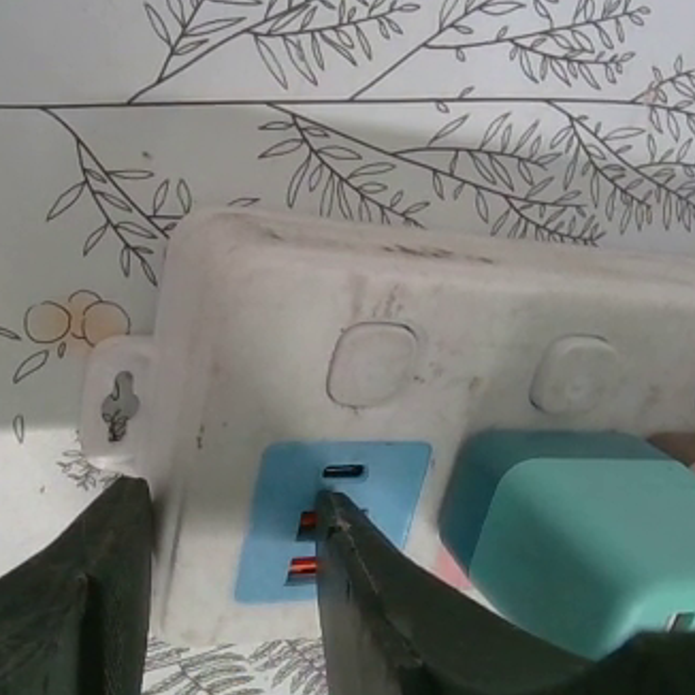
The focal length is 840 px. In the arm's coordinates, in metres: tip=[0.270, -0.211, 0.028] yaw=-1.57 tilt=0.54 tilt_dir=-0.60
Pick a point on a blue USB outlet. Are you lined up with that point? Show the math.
Blue USB outlet: at (382, 474)
Going straight down, the gripper lands at: (231, 501)
Offset right in the image ≈ 0.026 m
Offset up in the image ≈ 0.004 m
Image right, in the arm's axes = (cos(yaw), sin(yaw)) = (cos(-1.57), sin(-1.57)) = (0.001, -1.000)
Image up, in the arm's axes = (-sin(yaw), cos(yaw)) = (1.000, 0.001)
Move = offset right · image right + offset up · image up = 0.026 · (0.001, -1.000) + 0.004 · (1.000, 0.001) = (0.004, -0.026) m
New position = tip + move = (0.270, -0.211) + (0.004, -0.026) = (0.274, -0.237) m
Distance to move = √(0.004² + (-0.026)²) = 0.026 m
Lined up (within 0.02 m)? 0.026 ≥ 0.02, so no
